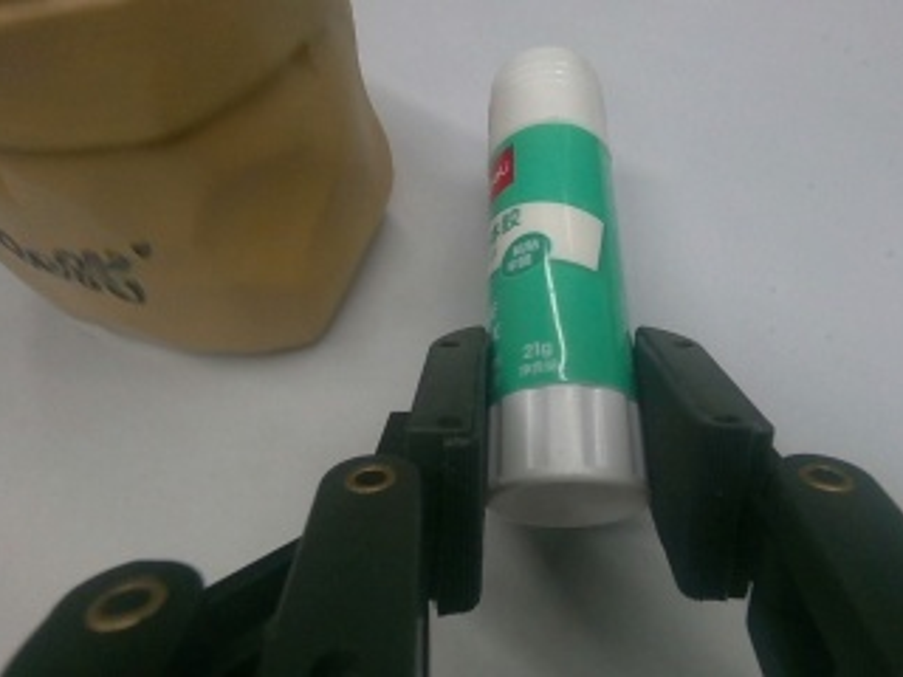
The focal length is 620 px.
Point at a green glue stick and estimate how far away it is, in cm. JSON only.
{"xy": [565, 458], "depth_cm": 7.9}
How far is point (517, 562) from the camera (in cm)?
11.0
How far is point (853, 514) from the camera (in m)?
0.06
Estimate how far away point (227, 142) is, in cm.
9.0
